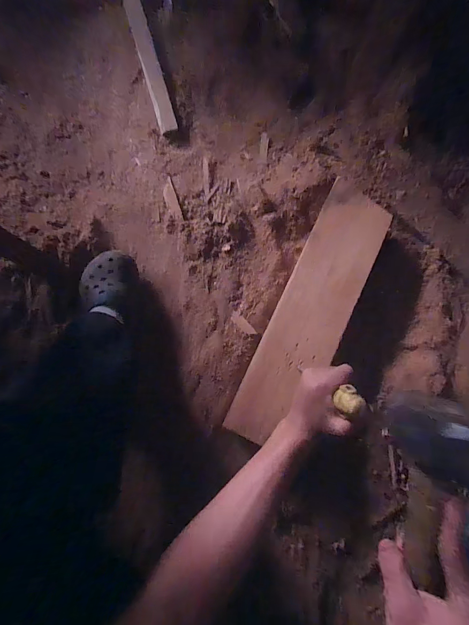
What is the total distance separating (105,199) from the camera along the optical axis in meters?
0.659

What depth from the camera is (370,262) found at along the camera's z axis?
0.552m

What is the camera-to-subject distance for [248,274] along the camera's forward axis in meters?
0.618

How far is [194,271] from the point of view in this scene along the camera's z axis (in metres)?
0.618

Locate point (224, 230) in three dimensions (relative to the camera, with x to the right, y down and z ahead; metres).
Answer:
(-0.021, -0.165, 0.628)

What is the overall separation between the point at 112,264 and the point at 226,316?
0.736ft

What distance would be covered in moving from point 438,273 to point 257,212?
1.203ft

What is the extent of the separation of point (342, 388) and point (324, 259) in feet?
0.950

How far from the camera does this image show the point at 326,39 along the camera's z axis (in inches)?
27.84

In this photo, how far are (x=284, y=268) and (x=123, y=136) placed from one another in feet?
1.534

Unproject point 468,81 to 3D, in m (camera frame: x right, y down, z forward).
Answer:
(0.479, -0.473, 0.640)

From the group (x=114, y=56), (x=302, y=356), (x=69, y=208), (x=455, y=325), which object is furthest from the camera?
(x=114, y=56)

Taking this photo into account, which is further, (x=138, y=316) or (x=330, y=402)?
(x=138, y=316)

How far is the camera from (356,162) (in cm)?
62.9

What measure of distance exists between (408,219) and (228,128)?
42.8 cm

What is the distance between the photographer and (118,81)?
2.336 feet

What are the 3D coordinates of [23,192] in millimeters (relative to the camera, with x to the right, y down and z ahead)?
(-431, -245, 638)

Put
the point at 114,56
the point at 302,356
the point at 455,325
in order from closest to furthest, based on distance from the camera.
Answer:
the point at 302,356 < the point at 455,325 < the point at 114,56

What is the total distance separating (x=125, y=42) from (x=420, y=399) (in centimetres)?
97.5

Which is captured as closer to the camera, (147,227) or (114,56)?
(147,227)

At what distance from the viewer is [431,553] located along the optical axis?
237 millimetres

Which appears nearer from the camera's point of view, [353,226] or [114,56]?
[353,226]

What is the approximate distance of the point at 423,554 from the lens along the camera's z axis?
0.241 meters
